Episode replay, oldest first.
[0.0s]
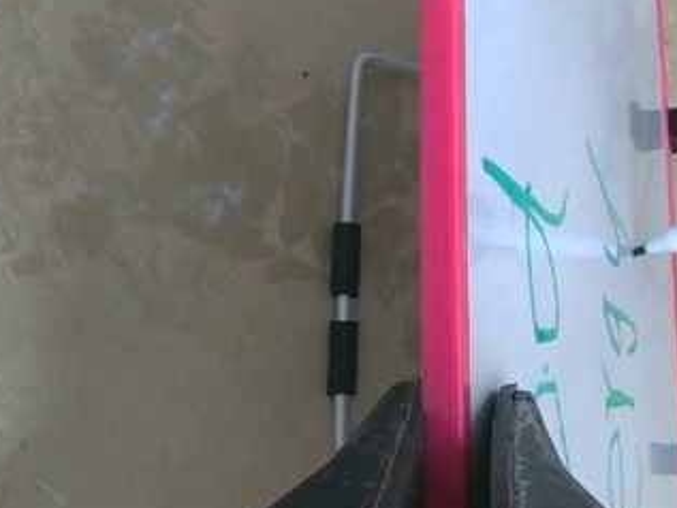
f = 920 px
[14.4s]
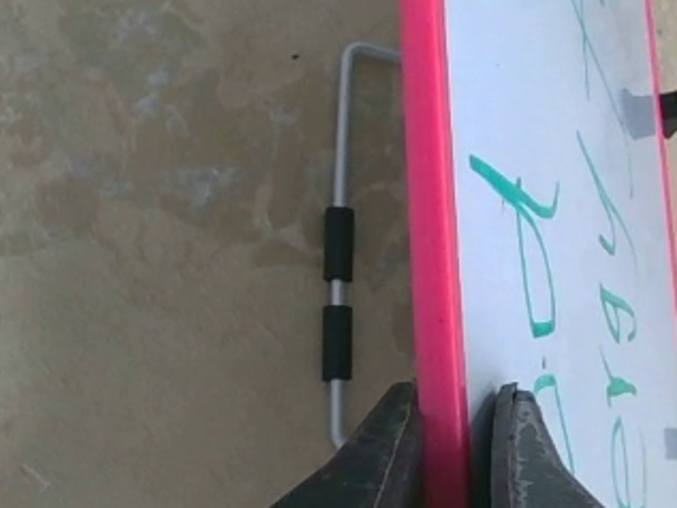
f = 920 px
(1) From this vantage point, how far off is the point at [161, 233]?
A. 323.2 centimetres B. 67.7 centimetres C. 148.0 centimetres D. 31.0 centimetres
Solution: D
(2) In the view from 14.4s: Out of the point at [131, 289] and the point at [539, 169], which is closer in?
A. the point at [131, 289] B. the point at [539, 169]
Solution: B
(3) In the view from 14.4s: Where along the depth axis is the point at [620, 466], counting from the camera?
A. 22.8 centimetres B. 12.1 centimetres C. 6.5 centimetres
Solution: A
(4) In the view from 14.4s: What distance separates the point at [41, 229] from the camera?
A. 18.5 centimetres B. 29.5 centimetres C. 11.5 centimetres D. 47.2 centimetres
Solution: B
